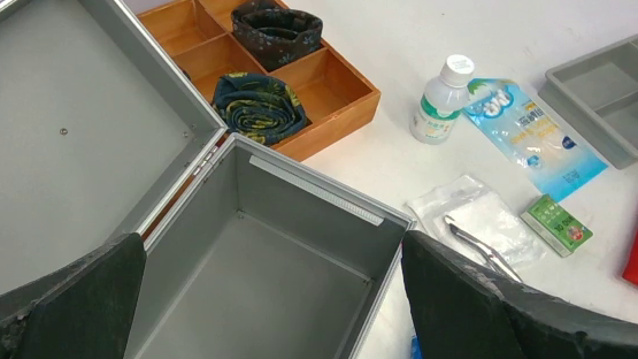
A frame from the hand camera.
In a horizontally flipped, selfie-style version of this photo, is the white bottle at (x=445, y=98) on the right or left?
left

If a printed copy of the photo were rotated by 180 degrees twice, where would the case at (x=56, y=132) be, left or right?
left

